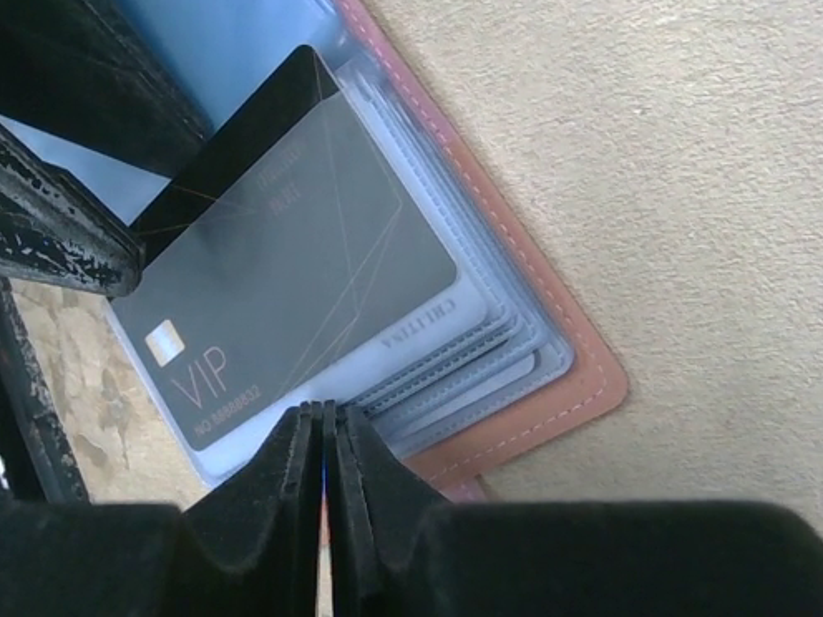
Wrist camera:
Prompt: State which side of the image the card holder at (543,413) should be moved toward to align with the gripper.
Response: Left.

Prompt: Could you check if the card holder at (543,413) is to the left or right of the black card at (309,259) in this image?
Response: Right.

Prompt: On screen, must the card holder at (543,413) move down or up to reach the black card?
Response: Up.

